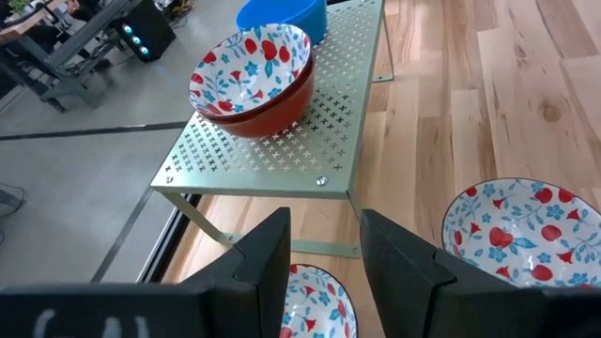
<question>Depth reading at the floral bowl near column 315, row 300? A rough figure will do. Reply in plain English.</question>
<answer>Maybe 30 centimeters.</answer>
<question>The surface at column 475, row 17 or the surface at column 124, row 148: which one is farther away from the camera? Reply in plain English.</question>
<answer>I think the surface at column 124, row 148.</answer>
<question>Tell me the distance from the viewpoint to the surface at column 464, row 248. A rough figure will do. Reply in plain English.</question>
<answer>Looks like 28 centimeters.</answer>
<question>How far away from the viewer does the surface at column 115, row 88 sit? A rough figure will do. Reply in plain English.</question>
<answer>315 centimeters.</answer>
